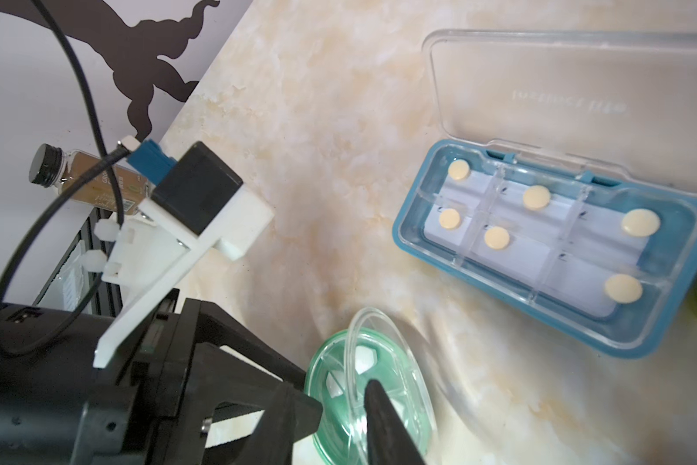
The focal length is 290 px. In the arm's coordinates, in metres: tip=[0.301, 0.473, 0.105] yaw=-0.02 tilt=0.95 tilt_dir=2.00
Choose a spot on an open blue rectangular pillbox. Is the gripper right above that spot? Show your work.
Open blue rectangular pillbox: at (549, 248)
Where the gripper would land: (406, 384)
Offset right in the image ~ 0.076 m
Offset up in the image ~ 0.060 m
Image right, in the arm's axes = (cos(yaw), sin(yaw)) = (cos(-0.02), sin(-0.02)) = (1.000, -0.020)
Image up, in the arm's axes = (-sin(yaw), cos(yaw)) = (0.020, 1.000)
Move = offset right * image right + offset up * image up = 0.076 * (1.000, -0.020) + 0.060 * (0.020, 1.000) = (0.077, 0.058) m
Target = tip + move = (0.301, 0.473) + (0.077, 0.058) = (0.378, 0.531) m
Length of the move = sqrt(0.077**2 + 0.058**2) = 0.096 m
Lined up (within 0.02 m)? 0.096 >= 0.02, so no
